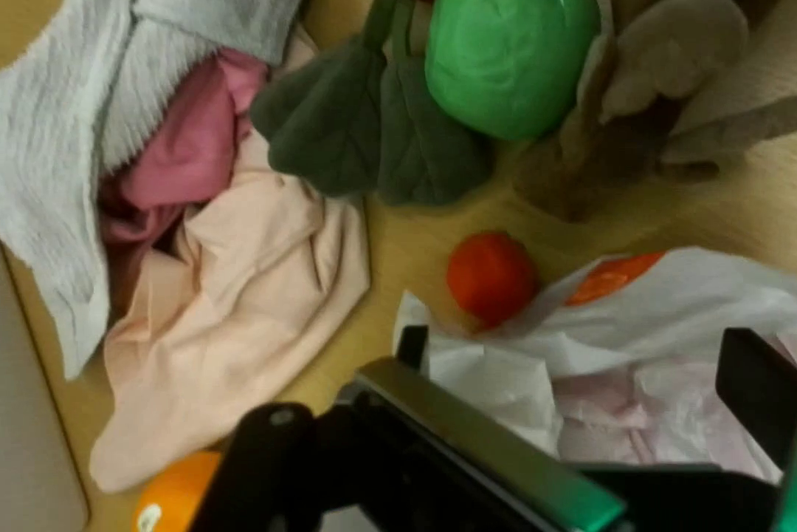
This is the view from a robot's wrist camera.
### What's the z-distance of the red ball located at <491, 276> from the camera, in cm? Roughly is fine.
27

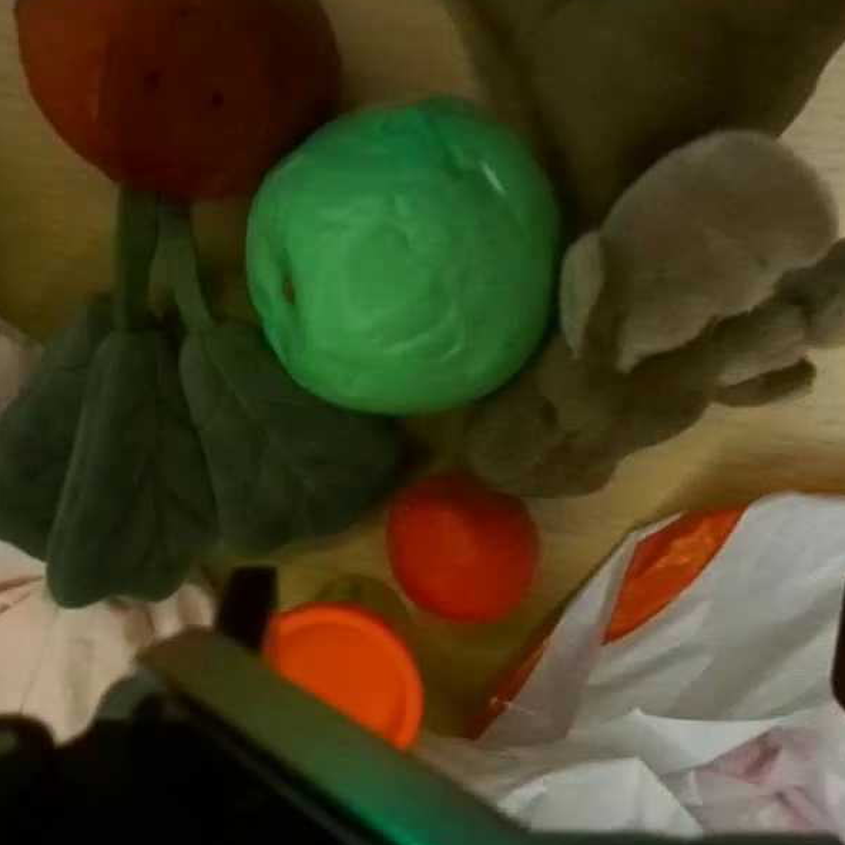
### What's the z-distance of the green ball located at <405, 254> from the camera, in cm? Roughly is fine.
24

